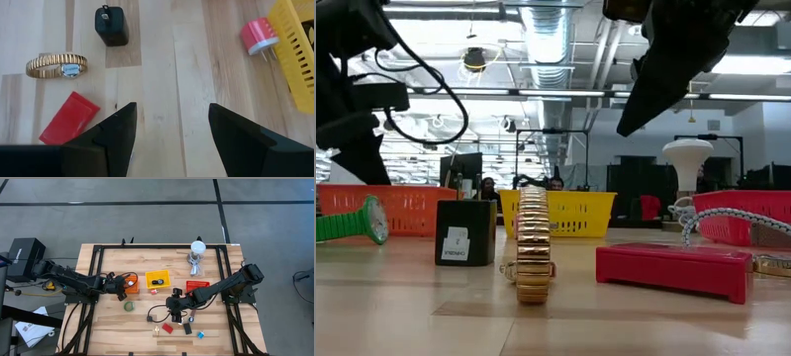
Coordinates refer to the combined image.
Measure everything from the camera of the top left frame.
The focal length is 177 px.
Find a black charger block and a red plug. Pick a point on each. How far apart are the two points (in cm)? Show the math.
Black charger block: pixel (110, 26), depth ≈ 19.6 cm
Red plug: pixel (259, 35), depth ≈ 20.3 cm
Offset in the image plane ≈ 17.0 cm
Depth offset = 20.3 − 19.6 = 0.7 cm
Total distance = √(offset in the image plane² + depth offset²) = √(17.0² + 0.7²) = 17.0 cm
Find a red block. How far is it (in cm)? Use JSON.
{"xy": [70, 119], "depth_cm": 19.4}
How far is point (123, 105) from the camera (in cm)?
21.3
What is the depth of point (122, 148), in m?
0.08
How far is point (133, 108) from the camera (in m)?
0.10
